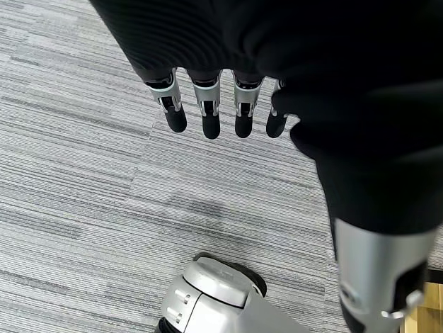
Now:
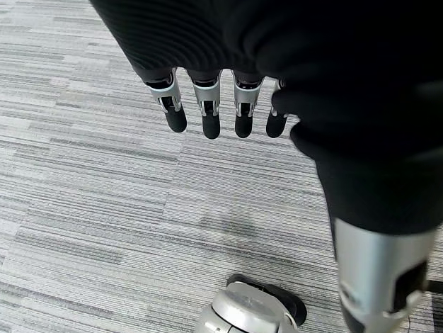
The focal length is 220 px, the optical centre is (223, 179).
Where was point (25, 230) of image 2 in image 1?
out of view
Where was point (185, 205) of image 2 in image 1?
[154, 182]
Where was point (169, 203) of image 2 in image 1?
[137, 179]
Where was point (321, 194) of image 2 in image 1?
[290, 181]
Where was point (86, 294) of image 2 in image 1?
[38, 268]
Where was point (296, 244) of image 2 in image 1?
[262, 226]
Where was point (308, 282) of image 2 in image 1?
[271, 262]
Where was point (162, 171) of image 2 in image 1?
[131, 145]
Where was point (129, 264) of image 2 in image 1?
[88, 239]
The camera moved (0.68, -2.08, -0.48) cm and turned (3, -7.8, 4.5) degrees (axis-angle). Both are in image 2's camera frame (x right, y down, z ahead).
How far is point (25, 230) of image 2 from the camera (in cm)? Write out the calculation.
Same point in image 1: out of view, so can't triangulate
Estimated depth: about 60.4 cm
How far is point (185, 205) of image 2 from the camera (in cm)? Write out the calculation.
Same point in image 1: (154, 182)
Lens distortion: small
Without the rotation = (154, 182) rotated by (-3, 7.8, -4.5) degrees = (186, 197)
Shift in y = 197 - 205 = -8 px, too small to triangulate
Estimated depth: about 60.6 cm
